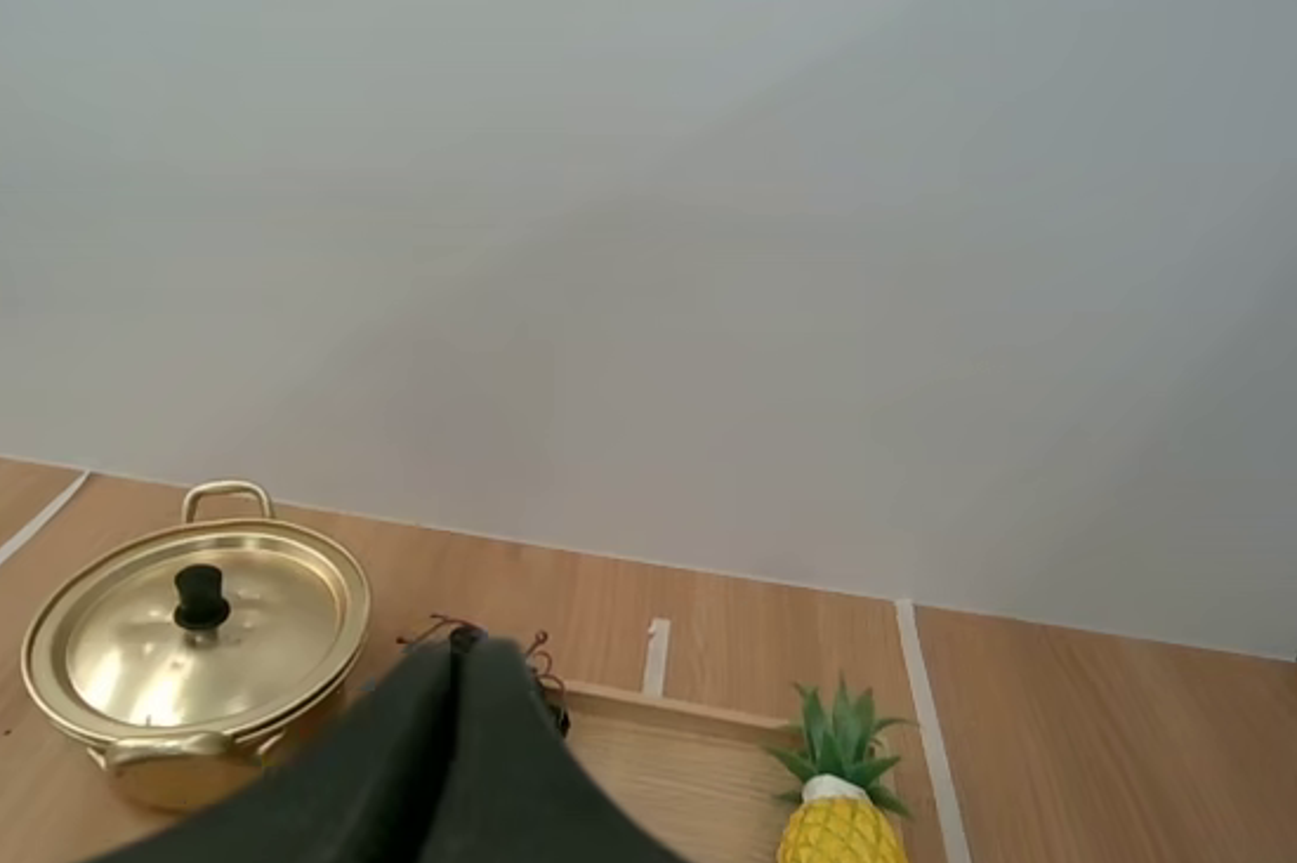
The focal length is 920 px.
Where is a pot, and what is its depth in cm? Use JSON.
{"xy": [194, 651], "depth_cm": 44.9}
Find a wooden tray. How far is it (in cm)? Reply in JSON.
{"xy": [682, 767], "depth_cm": 49.0}
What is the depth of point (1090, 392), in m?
0.539
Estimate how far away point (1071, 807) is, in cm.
49.2
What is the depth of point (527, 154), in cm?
52.3
